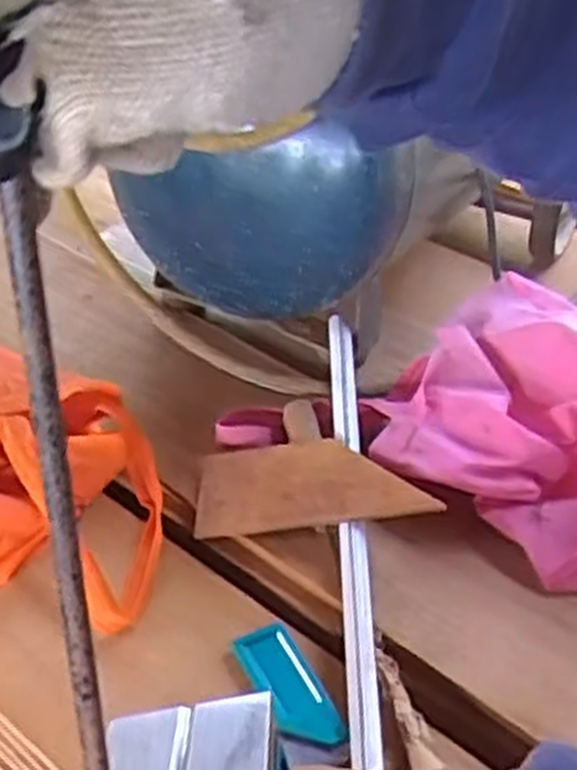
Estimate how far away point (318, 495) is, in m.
0.733
